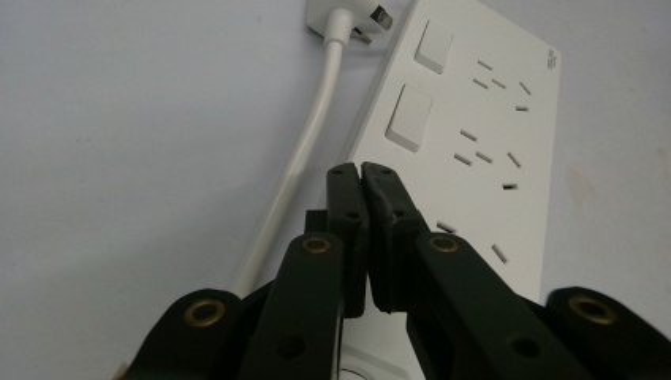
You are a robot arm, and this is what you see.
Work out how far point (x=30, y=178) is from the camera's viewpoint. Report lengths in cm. 11.3 cm.
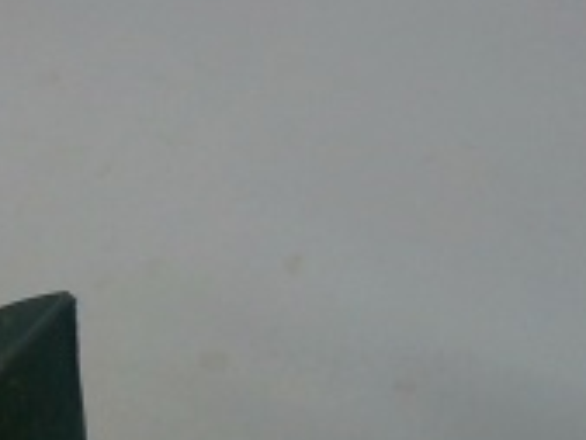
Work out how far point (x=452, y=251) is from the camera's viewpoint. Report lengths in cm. 24.5 cm.
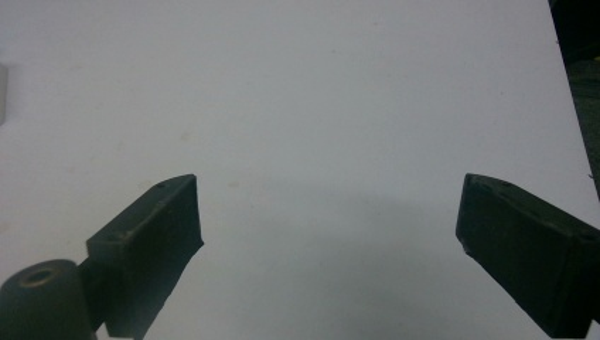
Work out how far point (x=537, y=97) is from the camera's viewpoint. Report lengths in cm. 20.4 cm.
